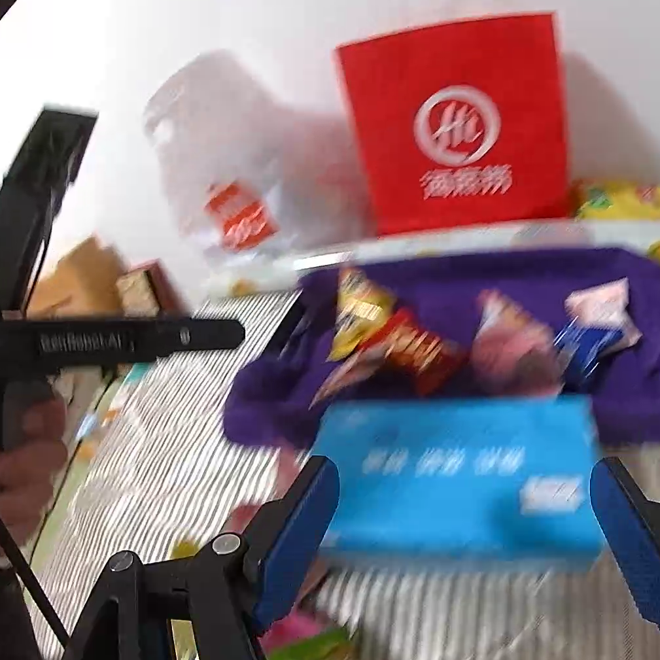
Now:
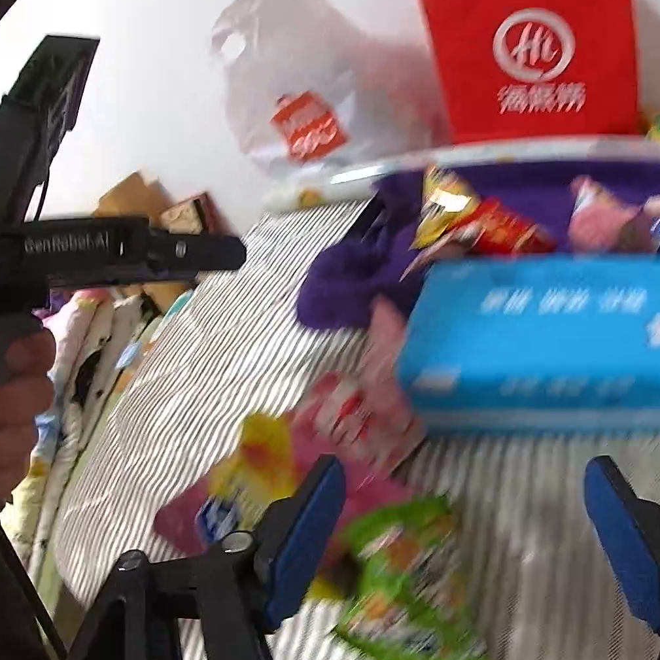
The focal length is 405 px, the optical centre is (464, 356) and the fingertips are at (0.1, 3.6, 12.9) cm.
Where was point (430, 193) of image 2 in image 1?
[344, 303]
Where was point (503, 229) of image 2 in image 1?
[410, 349]
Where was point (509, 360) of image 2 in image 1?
[383, 526]
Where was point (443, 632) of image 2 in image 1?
out of view
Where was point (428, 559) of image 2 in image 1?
out of view
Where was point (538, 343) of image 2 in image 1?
[412, 509]
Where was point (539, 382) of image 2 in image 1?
[413, 546]
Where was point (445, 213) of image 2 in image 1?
[360, 324]
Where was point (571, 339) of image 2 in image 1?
[443, 504]
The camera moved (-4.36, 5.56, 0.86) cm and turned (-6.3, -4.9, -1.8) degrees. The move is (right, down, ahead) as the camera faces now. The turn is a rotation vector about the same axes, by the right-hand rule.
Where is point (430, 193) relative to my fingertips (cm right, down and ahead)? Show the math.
Match in image 1: (344, 303)
Lens distortion: too large to triangulate
Depth by eye: about 32.9 cm
Right of the camera: about -3.0 cm
Down from the camera: about -14.2 cm
From the fingertips = (right, down, depth) - fingertips = (-3.0, -14.2, 32.9) - (0.1, 3.6, 12.9) = (-3.1, -17.8, 20.0) cm
If I closed now, would that point be between the fingertips? no
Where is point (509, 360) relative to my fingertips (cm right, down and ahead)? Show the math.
Match in image 1: (383, 526)
Lens distortion: too large to triangulate
Depth by eye: about 17.3 cm
Right of the camera = (x - centre x) * depth / focal length = (509 - 464) * 17.3 / 405 = 1.9 cm
Down from the camera = (y - centre y) * depth / focal length = (360 - 356) * 17.3 / 405 = 0.2 cm
From the fingertips = (right, down, depth) - fingertips = (1.9, 0.2, 17.3) - (0.1, 3.6, 12.9) = (1.8, -3.4, 4.4) cm
If I closed now, would that point be between the fingertips? no
